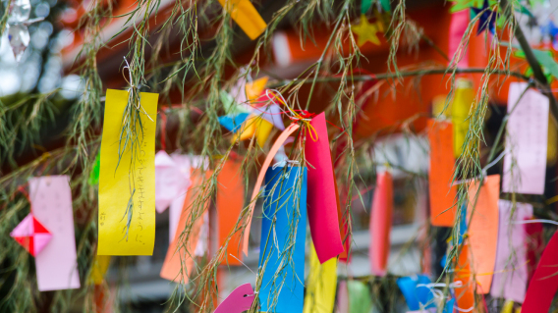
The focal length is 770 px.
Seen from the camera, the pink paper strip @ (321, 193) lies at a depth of 85.0 centimeters.
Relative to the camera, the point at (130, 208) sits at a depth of 82.1 centimeters.
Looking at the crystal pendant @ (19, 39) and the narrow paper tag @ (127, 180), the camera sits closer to the narrow paper tag.
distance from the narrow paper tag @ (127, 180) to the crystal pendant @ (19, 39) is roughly 37.8 centimeters
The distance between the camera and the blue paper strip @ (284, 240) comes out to 83.6 centimeters.
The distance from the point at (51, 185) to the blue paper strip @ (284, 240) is 45.7 centimeters.
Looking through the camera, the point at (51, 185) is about 114.1 centimeters away.
